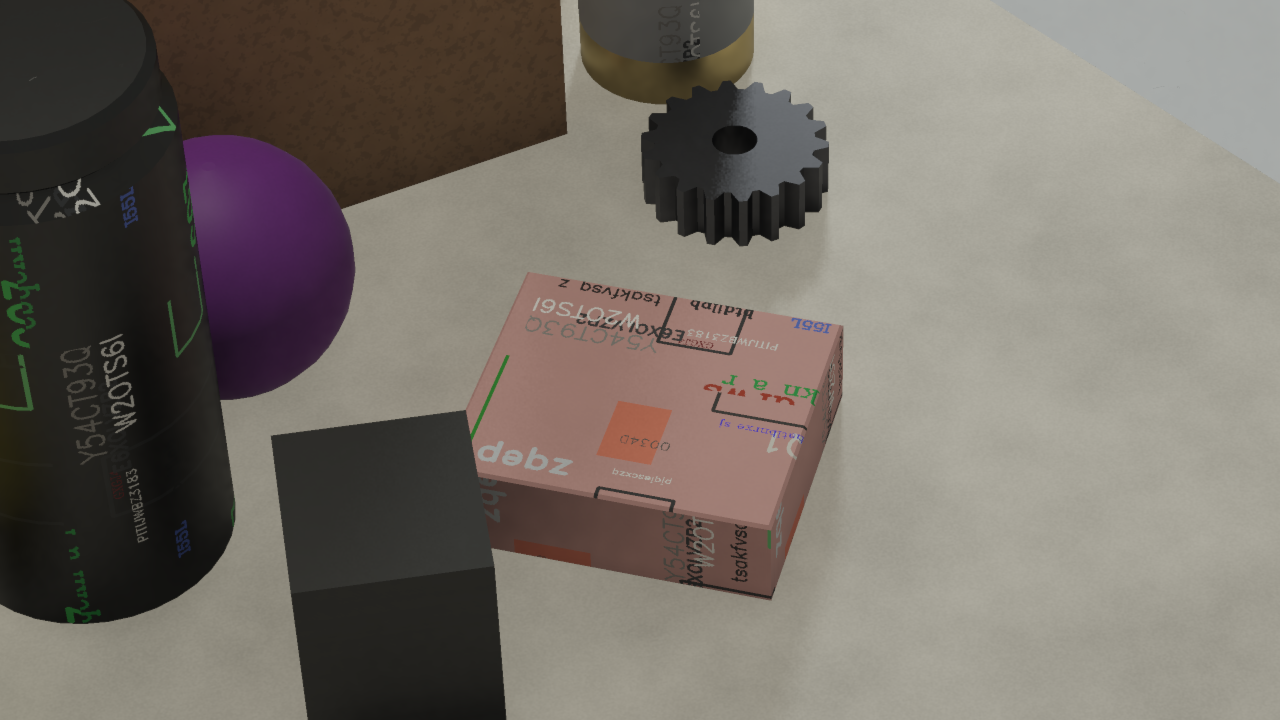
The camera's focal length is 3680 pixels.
Given the gear seen at [735, 163] and the block seen at [391, 571], return the one farther from the camera.
the gear
Is the spot at [35, 447] in excess of 1000 millimetres from the lens? True or false?
false
Please tell me the depth of the spot at [757, 229] as seen from the camera. Measure in mm.
roughly 993 millimetres
Distance of the box seen at [652, 432] from the lens (mm)?
roughly 902 millimetres
Say the depth of the spot at [709, 69]. Measure in mm.
roughly 1031 millimetres
I'd like the distance from the camera to the spot at [293, 243]. Measure in mm.
roughly 913 millimetres
Q: distance between the block seen at [391, 571] and the gear seen at [735, 163] (mm)?
roughly 206 millimetres
